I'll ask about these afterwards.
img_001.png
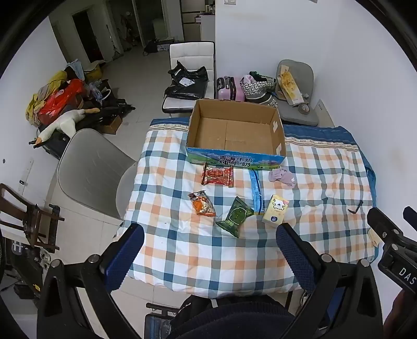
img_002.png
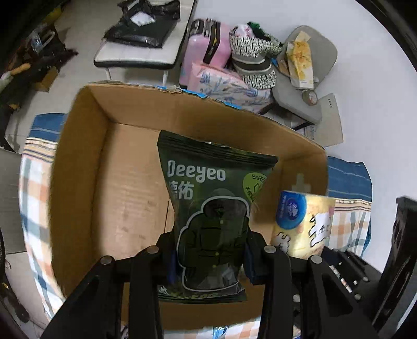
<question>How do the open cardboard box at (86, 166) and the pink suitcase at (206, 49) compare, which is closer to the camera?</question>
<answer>the open cardboard box</answer>
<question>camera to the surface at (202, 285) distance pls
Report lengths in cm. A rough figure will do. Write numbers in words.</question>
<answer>eight centimetres</answer>
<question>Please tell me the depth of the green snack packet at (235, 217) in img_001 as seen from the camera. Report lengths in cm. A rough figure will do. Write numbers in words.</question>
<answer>forty-nine centimetres</answer>
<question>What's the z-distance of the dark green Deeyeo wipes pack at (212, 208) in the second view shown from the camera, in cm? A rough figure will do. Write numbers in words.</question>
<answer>eight centimetres</answer>
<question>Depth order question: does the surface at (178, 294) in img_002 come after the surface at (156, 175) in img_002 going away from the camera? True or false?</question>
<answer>false</answer>
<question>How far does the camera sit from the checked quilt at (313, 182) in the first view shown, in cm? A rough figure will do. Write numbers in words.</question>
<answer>fifty-five centimetres</answer>
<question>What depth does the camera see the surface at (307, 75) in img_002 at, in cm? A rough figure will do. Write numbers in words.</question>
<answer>sixty-eight centimetres</answer>
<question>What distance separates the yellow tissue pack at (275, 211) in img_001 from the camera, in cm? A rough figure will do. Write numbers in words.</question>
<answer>fifty centimetres</answer>
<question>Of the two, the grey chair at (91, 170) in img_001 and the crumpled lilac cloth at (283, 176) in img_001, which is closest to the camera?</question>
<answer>the crumpled lilac cloth</answer>
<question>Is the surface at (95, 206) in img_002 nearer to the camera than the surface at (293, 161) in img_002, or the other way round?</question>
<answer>the surface at (95, 206) in img_002</answer>
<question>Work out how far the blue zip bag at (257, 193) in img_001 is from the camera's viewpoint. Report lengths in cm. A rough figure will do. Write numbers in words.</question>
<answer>fifty-three centimetres</answer>
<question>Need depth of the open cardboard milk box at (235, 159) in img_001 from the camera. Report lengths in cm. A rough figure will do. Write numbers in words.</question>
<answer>fifty-four centimetres</answer>
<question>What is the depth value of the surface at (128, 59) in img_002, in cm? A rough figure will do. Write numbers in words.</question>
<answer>fifty-two centimetres</answer>
